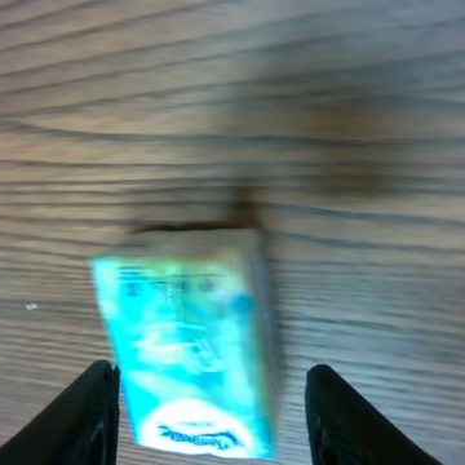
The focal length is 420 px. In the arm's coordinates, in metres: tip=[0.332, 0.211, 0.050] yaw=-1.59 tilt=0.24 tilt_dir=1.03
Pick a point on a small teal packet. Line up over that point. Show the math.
Small teal packet: pixel (180, 279)
Spot straight below the gripper: (239, 334)
Offset right in the image ≈ -0.017 m
Offset up in the image ≈ 0.015 m
Image right, in the arm's axes = (cos(yaw), sin(yaw)) = (cos(-1.59), sin(-1.59)) = (-0.019, -1.000)
Image up, in the arm's axes = (-sin(yaw), cos(yaw)) = (1.000, -0.019)
Move = offset right × image right + offset up × image up = -0.017 × (-0.019, -1.000) + 0.015 × (1.000, -0.019) = (0.015, 0.017) m
Goal = tip + move = (0.332, 0.211) + (0.015, 0.017) = (0.347, 0.228) m
Length of the move = √(0.015² + 0.017²) = 0.023 m
Lined up already (within 0.02 m)? 0.023 ≥ 0.02, so no
